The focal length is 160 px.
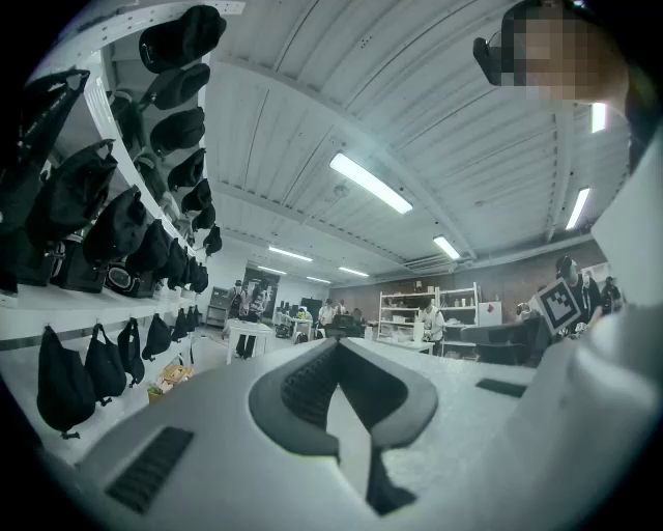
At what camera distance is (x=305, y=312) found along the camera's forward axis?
5.20 m

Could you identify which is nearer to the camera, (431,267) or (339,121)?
(339,121)

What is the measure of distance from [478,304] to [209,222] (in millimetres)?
4697

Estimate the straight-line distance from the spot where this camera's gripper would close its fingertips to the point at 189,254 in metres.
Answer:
1.38

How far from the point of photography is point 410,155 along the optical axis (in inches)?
57.54

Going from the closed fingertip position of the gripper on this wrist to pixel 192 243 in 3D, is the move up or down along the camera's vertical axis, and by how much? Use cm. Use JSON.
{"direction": "up", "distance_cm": 24.9}

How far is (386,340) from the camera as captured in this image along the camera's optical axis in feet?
7.66

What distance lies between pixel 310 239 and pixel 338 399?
338.6 cm

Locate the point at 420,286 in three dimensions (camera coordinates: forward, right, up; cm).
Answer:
(430.5, 256.9, -72.0)

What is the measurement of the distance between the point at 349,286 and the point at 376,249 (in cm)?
265.5

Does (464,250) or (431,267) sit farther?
(431,267)

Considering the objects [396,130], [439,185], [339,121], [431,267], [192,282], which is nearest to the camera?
[192,282]

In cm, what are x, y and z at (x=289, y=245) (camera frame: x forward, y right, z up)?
(455.1, -132.9, 52.2)

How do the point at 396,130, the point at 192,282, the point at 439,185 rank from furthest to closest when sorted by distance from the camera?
the point at 439,185 > the point at 396,130 > the point at 192,282

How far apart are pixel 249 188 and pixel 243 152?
2.420 feet

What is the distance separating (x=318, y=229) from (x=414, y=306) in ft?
11.69

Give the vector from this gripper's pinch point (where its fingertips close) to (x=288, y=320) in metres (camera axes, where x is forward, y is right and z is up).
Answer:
(5.217, -1.650, -2.052)

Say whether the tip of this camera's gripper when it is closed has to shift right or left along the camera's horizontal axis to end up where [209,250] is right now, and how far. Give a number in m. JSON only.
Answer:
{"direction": "left", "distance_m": 1.377}

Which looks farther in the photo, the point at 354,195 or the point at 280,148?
the point at 354,195

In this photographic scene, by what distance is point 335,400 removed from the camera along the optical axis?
1602mm

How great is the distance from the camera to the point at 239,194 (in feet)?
7.51

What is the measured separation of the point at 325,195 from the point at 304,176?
468mm

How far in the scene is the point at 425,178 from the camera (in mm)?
1728

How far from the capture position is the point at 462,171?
1.45 m

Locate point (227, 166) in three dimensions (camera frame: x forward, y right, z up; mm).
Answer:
(1844, -1586, 1434)

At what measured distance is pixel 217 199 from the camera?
2.60 meters

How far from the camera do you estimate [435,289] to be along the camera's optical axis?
12.248ft
